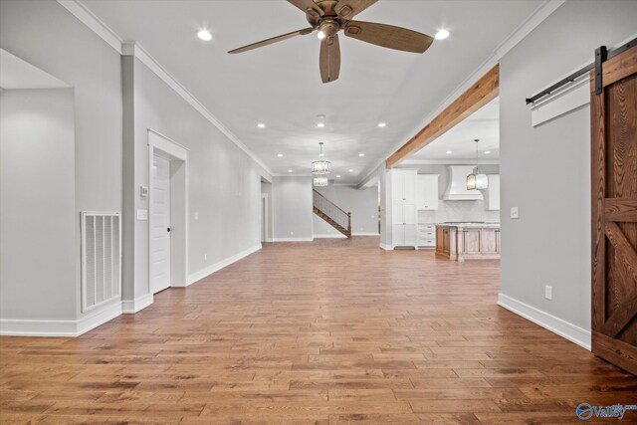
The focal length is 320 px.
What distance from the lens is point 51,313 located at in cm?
297

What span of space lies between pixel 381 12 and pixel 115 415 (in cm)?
377

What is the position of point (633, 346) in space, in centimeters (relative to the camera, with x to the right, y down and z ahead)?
(211, 90, 215)

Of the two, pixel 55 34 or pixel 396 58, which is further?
pixel 396 58

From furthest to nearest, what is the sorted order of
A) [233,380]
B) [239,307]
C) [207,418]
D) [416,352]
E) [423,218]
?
[423,218]
[239,307]
[416,352]
[233,380]
[207,418]

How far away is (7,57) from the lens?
8.21 feet

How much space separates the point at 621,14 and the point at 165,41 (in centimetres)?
414

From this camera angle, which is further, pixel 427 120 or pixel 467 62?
pixel 427 120

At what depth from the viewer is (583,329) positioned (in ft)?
8.70

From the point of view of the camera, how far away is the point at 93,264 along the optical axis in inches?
125

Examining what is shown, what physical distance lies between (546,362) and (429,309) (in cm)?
146

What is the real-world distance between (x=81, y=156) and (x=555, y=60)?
453cm

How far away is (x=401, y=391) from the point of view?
2.01 metres

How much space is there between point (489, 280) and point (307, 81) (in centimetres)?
442

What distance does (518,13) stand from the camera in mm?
3135

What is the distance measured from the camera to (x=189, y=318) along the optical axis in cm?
351

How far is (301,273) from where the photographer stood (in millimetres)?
6309

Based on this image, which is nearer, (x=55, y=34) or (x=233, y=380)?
(x=233, y=380)

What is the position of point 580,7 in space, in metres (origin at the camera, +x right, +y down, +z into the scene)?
(2.18, -1.70, 2.66)

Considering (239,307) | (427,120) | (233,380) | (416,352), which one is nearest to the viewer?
(233,380)

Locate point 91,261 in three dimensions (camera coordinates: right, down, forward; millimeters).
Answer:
(-2237, 480, 3156)

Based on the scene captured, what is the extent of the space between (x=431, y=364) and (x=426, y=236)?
8.85 metres

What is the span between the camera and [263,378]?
85.4 inches
